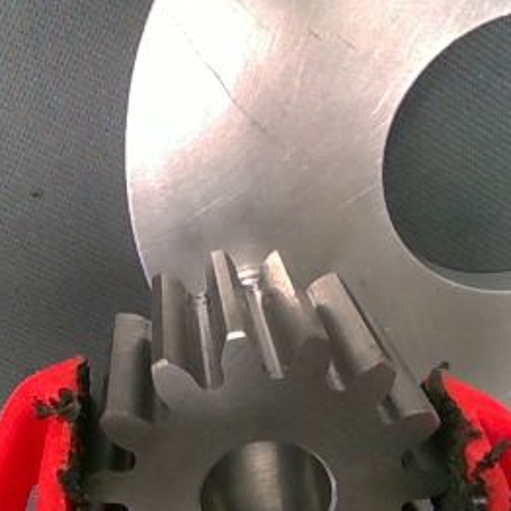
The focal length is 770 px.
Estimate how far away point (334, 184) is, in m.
0.129
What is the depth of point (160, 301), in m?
0.092
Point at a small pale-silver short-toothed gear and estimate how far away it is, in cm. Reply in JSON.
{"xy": [266, 422], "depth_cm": 8.2}
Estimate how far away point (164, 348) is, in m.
0.082
